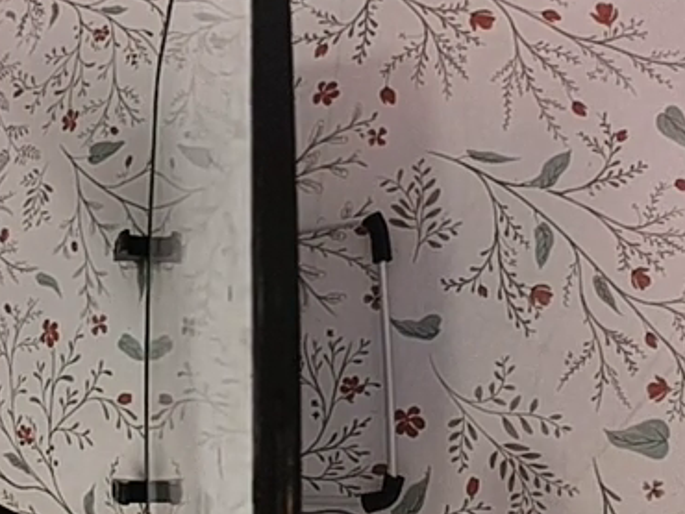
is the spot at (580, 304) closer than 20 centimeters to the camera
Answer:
No
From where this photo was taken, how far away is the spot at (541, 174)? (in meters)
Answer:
0.325 meters
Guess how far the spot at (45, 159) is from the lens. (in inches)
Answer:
17.4 inches
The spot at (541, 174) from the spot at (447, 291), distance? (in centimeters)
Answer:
8.0 centimeters
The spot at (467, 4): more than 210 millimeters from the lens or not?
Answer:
Yes
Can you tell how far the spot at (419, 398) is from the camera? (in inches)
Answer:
12.6 inches
